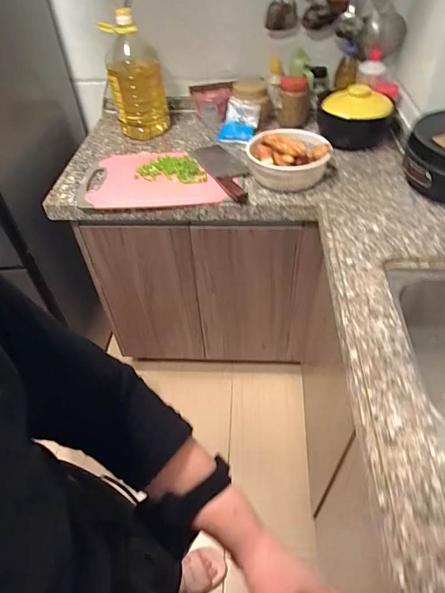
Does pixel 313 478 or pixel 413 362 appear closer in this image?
pixel 413 362

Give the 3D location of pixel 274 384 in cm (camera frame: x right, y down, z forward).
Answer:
(19.2, 32.4, 143.4)

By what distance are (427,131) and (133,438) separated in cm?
102.2

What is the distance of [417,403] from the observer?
57.9cm

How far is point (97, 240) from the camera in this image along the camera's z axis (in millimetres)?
1124

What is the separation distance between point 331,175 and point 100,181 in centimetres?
64.2

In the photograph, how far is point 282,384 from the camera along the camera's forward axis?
1424mm

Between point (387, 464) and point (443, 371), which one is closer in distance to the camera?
point (387, 464)

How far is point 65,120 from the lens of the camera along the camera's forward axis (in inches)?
58.24

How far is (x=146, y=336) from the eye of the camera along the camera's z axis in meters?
1.44

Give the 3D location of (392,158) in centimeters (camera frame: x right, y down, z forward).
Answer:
(46.7, -38.0, 107.3)

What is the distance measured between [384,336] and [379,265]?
0.20m

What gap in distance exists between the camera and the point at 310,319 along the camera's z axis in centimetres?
122.7

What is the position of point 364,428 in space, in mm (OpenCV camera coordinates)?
(205, 190, 558)

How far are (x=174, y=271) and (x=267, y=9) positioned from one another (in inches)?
33.18

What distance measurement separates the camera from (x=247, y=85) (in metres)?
1.24

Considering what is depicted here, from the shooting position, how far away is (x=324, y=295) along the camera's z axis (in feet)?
3.78

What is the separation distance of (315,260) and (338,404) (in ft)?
1.73

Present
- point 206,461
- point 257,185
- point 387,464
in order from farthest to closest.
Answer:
point 257,185 > point 387,464 > point 206,461

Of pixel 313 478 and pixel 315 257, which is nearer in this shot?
pixel 315 257

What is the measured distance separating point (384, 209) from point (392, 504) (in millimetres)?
682

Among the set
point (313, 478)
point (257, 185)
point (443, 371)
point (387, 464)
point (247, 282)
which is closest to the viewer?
point (387, 464)

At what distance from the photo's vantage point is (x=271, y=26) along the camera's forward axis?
1.25 metres
